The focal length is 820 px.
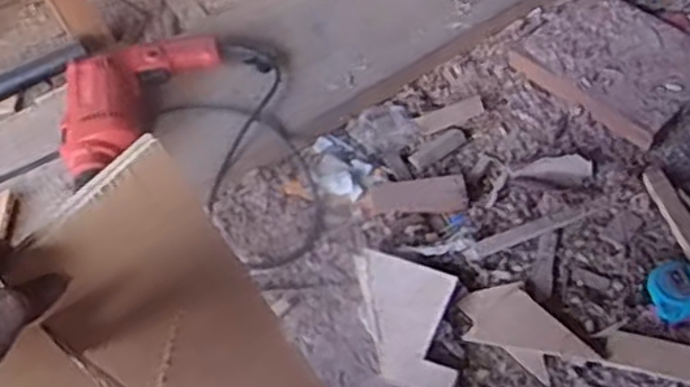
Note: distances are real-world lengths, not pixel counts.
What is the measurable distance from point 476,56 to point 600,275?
371mm

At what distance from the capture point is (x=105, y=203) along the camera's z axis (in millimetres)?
529

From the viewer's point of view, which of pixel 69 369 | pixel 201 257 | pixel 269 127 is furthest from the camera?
pixel 269 127

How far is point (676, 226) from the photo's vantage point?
89.7 cm

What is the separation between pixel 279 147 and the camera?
3.331 feet

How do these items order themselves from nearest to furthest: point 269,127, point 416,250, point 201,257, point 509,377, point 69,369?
1. point 69,369
2. point 201,257
3. point 509,377
4. point 416,250
5. point 269,127

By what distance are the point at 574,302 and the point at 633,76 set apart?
347mm

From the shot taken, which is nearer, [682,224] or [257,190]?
[682,224]

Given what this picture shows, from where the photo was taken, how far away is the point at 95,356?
1.769 feet

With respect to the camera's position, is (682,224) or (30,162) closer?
(682,224)

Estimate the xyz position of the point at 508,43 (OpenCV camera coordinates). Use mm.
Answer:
(226, -208, 1113)

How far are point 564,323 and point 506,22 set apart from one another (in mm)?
480

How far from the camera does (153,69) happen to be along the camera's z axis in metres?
1.073

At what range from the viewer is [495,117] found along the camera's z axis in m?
1.052

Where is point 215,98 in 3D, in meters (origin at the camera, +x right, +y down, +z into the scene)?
(-0.164, -0.123, 1.079)

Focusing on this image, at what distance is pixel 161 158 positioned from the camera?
0.554 m

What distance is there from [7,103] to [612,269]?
83.0 cm

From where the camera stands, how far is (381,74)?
107.7 centimetres

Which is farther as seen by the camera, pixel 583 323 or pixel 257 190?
pixel 257 190

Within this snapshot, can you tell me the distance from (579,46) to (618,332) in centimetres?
42.5

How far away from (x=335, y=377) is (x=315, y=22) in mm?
568

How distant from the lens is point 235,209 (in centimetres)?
99.4

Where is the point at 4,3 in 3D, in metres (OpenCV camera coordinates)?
(-0.538, -0.304, 1.365)
